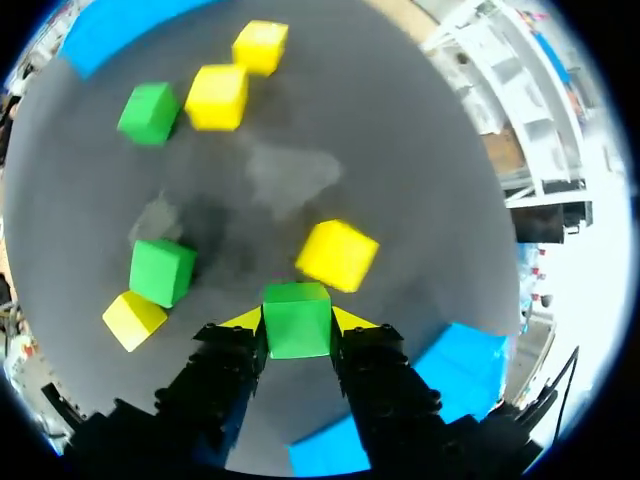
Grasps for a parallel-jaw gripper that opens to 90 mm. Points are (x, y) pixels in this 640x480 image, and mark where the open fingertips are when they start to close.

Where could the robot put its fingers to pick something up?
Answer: [[189, 90], [265, 110]]

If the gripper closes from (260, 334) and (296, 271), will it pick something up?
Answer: No

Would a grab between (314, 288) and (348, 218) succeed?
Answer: Yes

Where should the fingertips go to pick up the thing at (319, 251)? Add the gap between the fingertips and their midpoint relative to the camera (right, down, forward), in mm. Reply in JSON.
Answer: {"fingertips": [[309, 284], [350, 221]], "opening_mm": 45, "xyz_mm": [14, 11, 126]}

